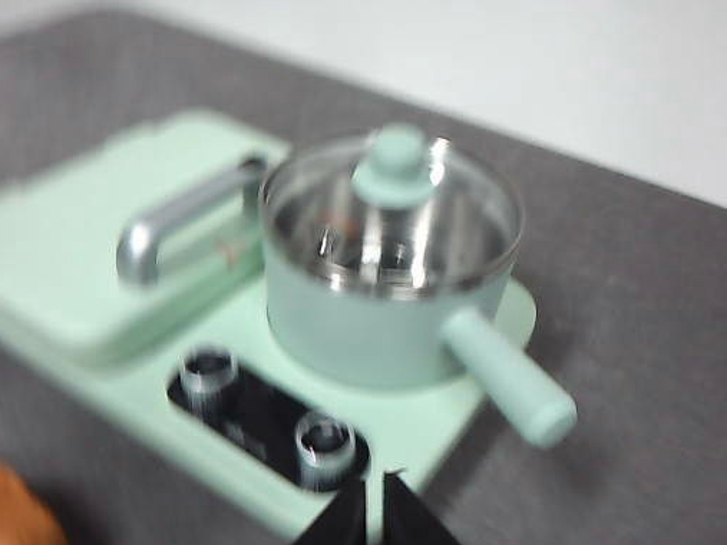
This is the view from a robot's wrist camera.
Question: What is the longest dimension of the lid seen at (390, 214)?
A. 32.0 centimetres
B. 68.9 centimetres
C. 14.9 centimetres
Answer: C. 14.9 centimetres

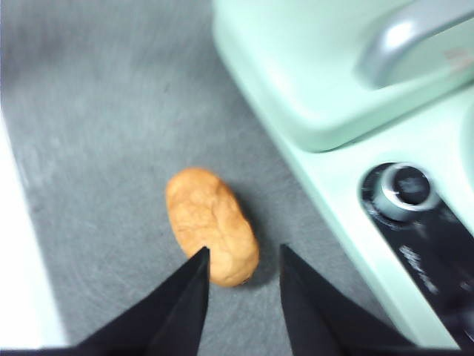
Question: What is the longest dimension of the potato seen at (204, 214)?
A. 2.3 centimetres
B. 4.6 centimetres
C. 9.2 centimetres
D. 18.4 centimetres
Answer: C. 9.2 centimetres

